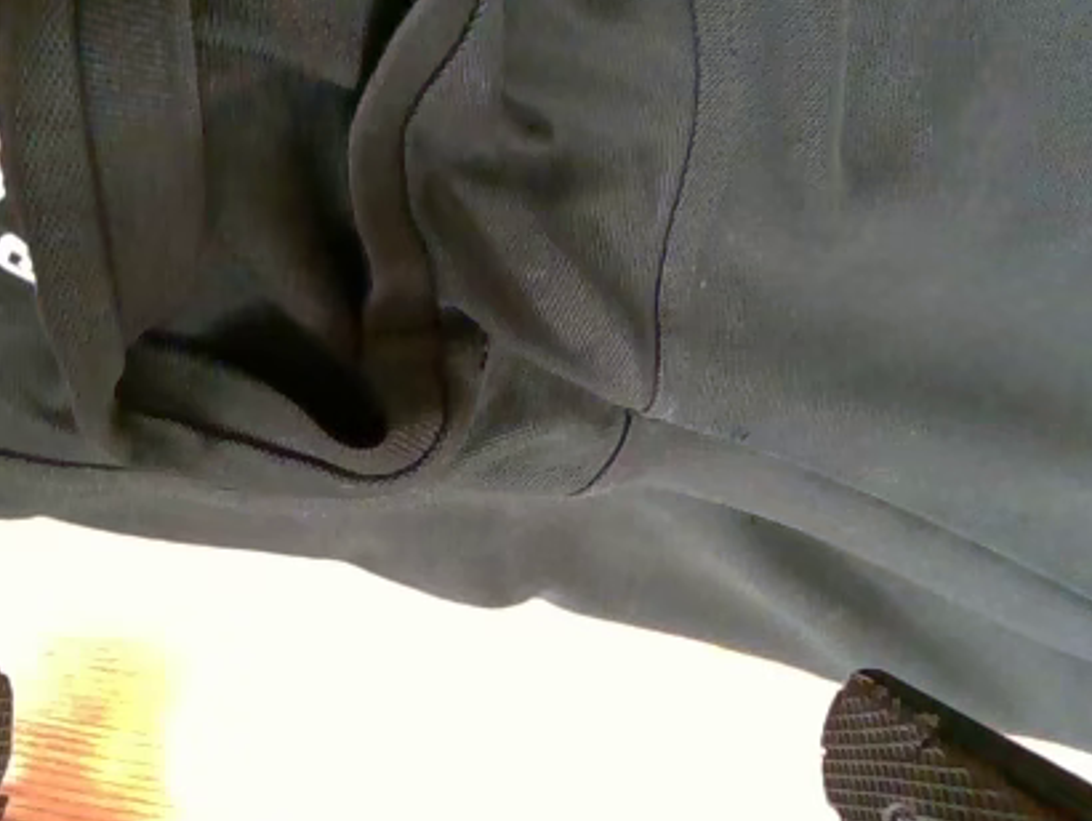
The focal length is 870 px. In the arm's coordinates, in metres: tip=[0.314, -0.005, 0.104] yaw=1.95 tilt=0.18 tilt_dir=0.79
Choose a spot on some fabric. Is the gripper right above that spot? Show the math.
Fabric: at (637, 267)
Spot straight below the gripper: (384, 245)
Offset right in the picture: about 0.057 m
Offset up in the picture: about -0.008 m
Picture right, in the arm's axes = (cos(yaw), sin(yaw)) = (cos(1.95), sin(1.95)) = (-0.370, 0.929)
Picture up, in the arm's axes = (-sin(yaw), cos(yaw)) = (-0.929, -0.370)
Move = offset right * picture right + offset up * picture up = 0.057 * (-0.370, 0.929) + (-0.008) * (-0.929, -0.370) = (-0.014, 0.056) m
Goal = tip + move = (0.314, -0.005) + (-0.014, 0.056) = (0.300, 0.051) m
Length of the move = sqrt((-0.014)^2 + 0.056^2) = 0.058 m
Lined up (within 0.02 m)? 0.058 >= 0.02, so no
